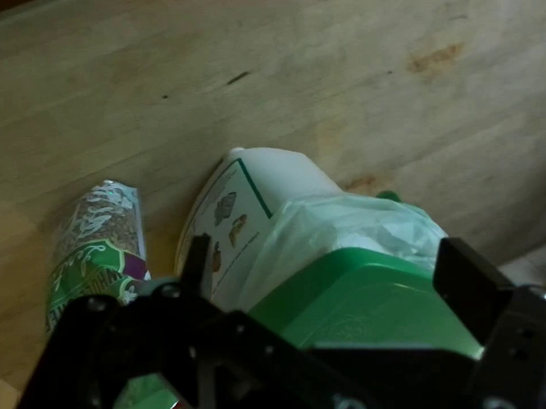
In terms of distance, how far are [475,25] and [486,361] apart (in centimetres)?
44.3

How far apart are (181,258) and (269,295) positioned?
0.188 metres

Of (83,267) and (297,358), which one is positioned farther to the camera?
(83,267)

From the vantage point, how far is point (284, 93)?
0.397 metres

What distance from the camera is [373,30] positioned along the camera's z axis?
39.4cm

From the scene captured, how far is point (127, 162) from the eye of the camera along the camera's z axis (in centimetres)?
37.6

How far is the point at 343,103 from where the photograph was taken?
0.433 metres

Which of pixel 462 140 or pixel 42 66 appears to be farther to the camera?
pixel 462 140

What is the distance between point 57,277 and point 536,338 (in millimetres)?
297

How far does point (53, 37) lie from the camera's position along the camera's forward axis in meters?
0.290

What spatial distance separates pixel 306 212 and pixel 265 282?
0.056 metres

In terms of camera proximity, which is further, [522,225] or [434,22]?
[522,225]

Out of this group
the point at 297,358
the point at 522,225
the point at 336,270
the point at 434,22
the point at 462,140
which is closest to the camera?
the point at 297,358

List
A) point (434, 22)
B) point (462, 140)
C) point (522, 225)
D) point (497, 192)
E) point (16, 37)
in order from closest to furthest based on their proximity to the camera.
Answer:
point (16, 37) → point (434, 22) → point (462, 140) → point (497, 192) → point (522, 225)

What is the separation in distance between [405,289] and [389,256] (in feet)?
0.076

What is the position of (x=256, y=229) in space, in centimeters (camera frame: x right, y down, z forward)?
(-1.3, 1.9, 31.7)

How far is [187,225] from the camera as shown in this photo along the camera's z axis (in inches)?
17.01

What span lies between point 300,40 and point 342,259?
217mm

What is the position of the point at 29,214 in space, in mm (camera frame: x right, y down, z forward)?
(-223, 9, 366)

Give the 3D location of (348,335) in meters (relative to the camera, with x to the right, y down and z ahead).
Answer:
(0.047, 0.083, 0.267)

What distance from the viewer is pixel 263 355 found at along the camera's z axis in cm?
8.4

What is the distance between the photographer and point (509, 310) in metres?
0.106

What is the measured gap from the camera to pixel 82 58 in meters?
0.307
